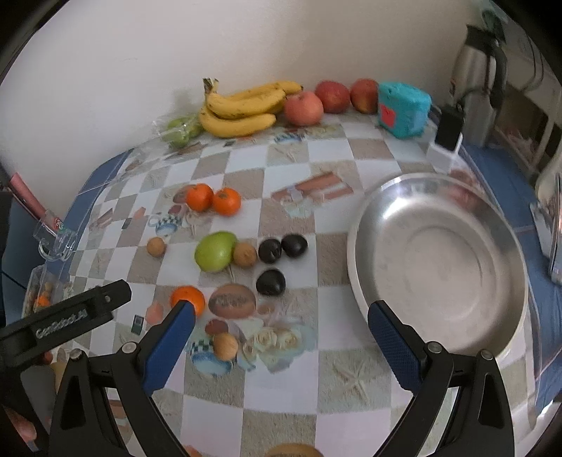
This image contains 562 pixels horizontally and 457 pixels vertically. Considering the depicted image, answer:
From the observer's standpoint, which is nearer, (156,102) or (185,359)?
(185,359)

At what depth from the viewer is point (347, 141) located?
0.314 m

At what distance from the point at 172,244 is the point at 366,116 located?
421 mm

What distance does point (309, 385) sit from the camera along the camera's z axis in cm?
15.7

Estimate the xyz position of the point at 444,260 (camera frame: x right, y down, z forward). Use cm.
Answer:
(18.3, 2.1, 18.8)

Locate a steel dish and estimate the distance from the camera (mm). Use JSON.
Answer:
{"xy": [438, 266], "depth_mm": 186}

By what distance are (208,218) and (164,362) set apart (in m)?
0.235

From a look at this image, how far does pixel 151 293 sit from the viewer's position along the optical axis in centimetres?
23.6

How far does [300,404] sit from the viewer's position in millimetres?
149

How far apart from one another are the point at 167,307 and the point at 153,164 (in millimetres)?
350

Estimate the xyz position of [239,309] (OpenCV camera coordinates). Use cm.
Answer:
(-4.1, 6.8, 20.8)

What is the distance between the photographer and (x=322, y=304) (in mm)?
196

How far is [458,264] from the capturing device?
0.181 meters

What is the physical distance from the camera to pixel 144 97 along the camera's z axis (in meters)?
0.407

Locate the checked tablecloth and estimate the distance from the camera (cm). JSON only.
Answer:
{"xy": [281, 414], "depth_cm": 14.5}

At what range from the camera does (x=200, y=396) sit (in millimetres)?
163

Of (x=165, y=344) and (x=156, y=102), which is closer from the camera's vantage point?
(x=165, y=344)

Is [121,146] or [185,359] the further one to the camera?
[121,146]

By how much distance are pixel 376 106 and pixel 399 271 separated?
0.341 metres
